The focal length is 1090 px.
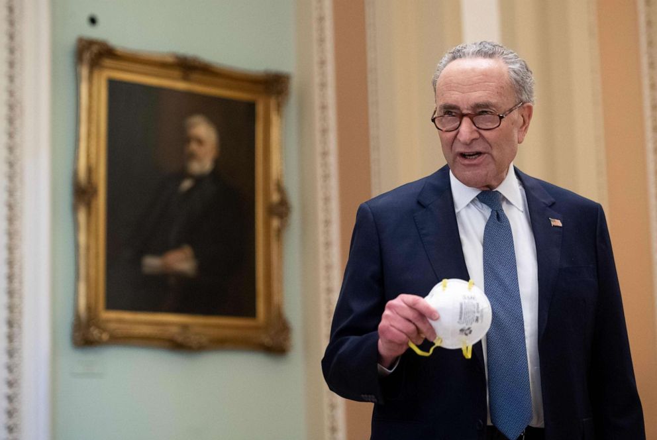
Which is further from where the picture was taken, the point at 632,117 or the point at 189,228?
the point at 189,228

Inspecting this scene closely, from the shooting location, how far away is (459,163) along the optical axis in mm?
3607

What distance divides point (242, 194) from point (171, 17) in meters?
1.64

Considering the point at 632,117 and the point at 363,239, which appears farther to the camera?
the point at 632,117

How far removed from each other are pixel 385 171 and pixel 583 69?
1583 millimetres

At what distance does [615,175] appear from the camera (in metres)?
7.36

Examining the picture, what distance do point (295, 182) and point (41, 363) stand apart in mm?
2912

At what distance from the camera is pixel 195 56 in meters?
9.36

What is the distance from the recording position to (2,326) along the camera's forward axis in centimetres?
802

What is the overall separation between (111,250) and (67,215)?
444 millimetres

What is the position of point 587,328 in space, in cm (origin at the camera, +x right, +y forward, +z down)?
(84, 355, 35)

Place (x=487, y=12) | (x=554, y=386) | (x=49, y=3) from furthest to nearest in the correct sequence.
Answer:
1. (x=49, y=3)
2. (x=487, y=12)
3. (x=554, y=386)

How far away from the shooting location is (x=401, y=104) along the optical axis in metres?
7.95

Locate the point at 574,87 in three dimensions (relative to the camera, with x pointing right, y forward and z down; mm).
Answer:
(1670, 7406, -901)

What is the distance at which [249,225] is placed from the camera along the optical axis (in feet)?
31.3

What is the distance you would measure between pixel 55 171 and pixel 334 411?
120 inches

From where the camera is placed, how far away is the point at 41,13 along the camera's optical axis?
8.50m

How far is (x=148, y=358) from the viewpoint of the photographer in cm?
875

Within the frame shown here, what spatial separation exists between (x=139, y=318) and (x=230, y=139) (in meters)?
1.82

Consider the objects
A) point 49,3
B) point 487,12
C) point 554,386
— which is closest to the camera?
point 554,386

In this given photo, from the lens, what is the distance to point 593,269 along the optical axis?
362 cm

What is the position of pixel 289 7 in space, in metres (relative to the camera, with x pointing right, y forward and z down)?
(-0.36, 10.09, -1.96)
